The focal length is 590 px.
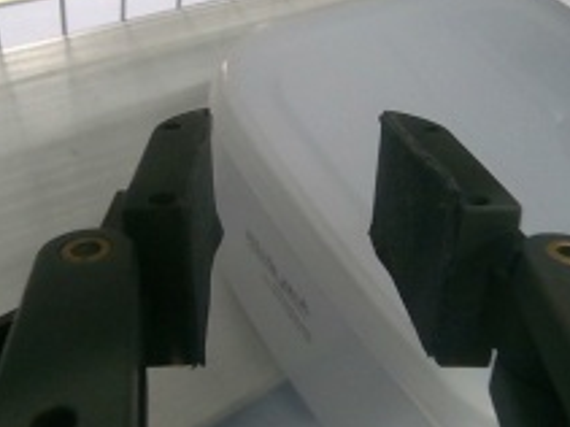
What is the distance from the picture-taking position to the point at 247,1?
26.1cm

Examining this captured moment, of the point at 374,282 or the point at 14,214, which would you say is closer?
the point at 374,282

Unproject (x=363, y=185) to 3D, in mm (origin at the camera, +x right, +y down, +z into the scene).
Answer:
(17, -6, 127)

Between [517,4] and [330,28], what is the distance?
6.7 centimetres

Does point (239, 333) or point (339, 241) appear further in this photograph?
point (239, 333)

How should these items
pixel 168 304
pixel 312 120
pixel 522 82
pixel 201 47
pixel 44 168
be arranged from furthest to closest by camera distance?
1. pixel 201 47
2. pixel 44 168
3. pixel 522 82
4. pixel 312 120
5. pixel 168 304

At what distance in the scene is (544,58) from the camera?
170mm

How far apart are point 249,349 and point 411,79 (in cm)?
8.6

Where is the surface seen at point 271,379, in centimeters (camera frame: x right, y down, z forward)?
(-0.4, 4.6, 16.7)

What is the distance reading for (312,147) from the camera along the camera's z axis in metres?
0.129

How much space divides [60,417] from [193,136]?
51 mm

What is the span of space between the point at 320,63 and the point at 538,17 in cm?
8.0

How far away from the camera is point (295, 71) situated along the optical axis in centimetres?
14.1

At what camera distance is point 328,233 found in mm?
118

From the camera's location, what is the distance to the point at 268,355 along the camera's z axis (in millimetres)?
168

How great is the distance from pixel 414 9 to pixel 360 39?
25mm

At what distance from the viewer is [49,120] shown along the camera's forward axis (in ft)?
0.652

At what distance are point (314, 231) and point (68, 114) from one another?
12.3 centimetres

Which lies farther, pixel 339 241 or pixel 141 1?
pixel 141 1

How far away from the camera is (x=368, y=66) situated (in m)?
0.150

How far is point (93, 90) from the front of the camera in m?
0.211

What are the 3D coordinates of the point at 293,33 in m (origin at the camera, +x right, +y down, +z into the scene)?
(0.002, -0.046, 0.149)

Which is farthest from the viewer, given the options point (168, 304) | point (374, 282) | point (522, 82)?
point (522, 82)
